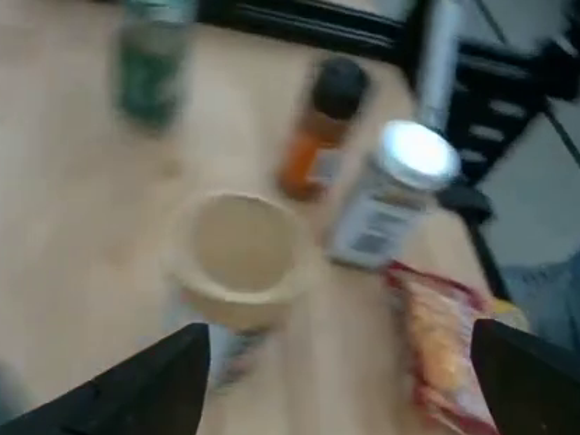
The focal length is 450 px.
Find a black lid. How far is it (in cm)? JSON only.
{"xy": [343, 81], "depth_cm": 29.4}
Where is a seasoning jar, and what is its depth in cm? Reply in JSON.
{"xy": [312, 162], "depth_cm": 33.0}
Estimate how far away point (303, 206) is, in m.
0.364
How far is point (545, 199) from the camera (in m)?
1.940
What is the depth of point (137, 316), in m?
0.273
